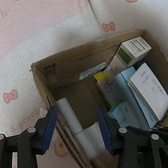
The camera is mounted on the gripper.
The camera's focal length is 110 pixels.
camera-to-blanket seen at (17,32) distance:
30 centimeters
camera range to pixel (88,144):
23 centimeters
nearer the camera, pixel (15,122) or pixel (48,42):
pixel (15,122)
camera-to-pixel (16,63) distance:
29 centimeters
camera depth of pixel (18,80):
28 centimeters
